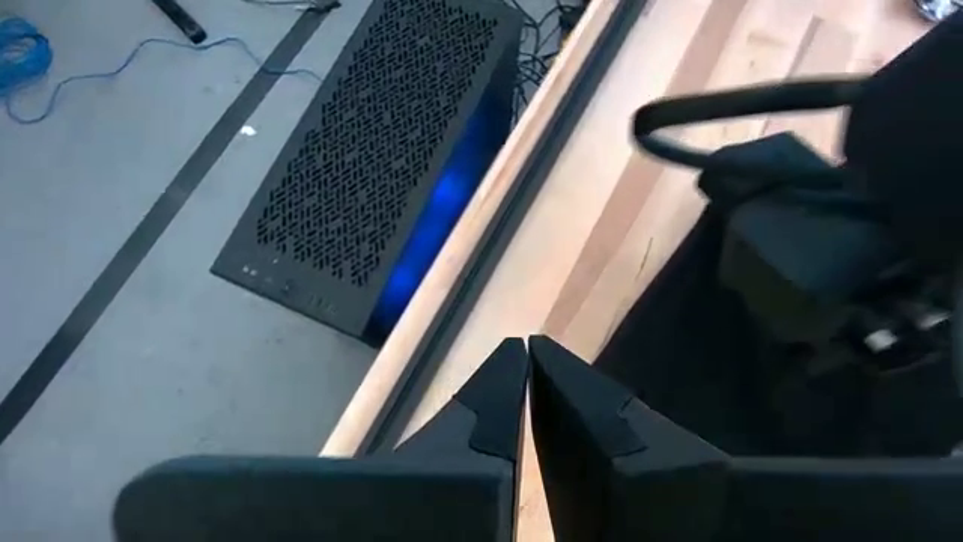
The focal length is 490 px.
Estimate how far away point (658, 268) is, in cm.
37.9
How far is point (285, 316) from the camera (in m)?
1.23
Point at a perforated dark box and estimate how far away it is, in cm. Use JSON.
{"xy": [419, 82], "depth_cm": 77.0}
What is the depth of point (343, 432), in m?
0.34
